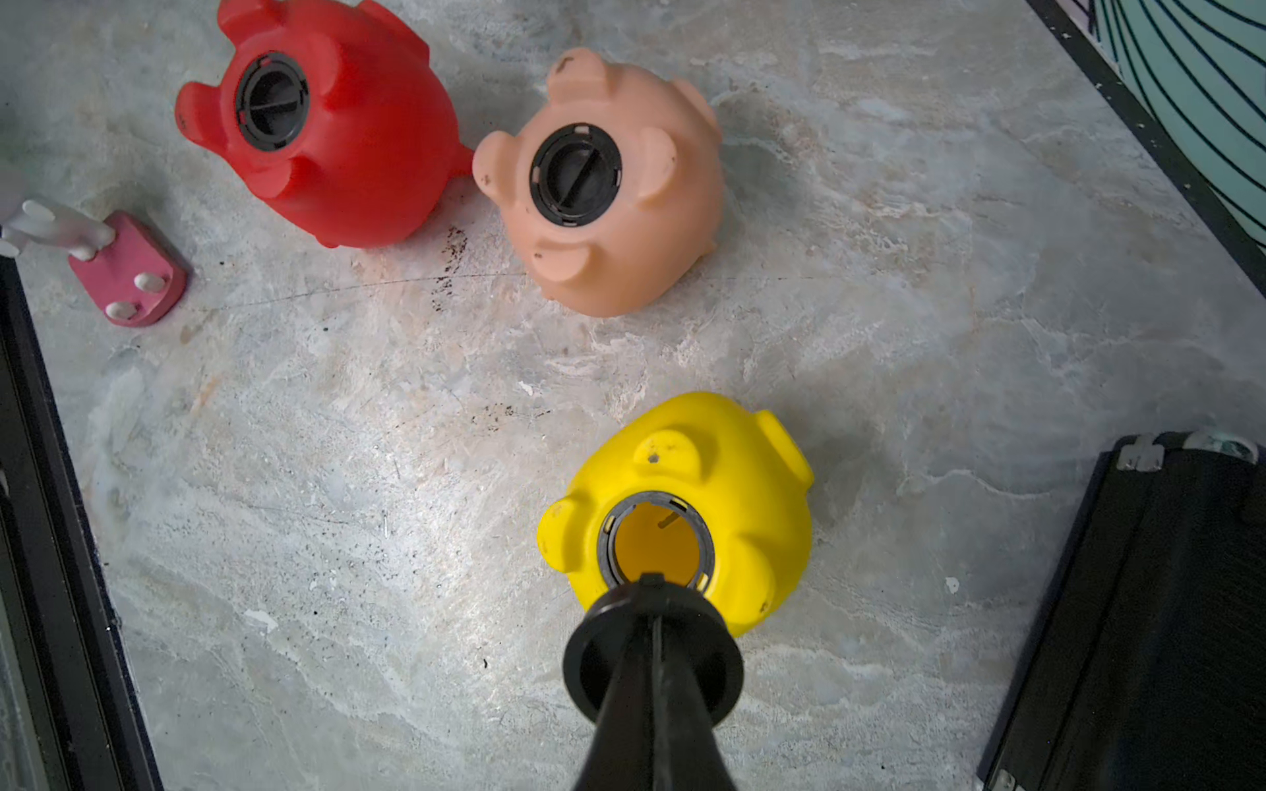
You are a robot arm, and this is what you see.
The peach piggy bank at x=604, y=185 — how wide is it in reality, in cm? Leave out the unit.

11.4

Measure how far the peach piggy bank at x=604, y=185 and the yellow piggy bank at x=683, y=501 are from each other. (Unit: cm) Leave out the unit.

13.5

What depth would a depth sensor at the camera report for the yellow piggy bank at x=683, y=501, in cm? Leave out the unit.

17.8

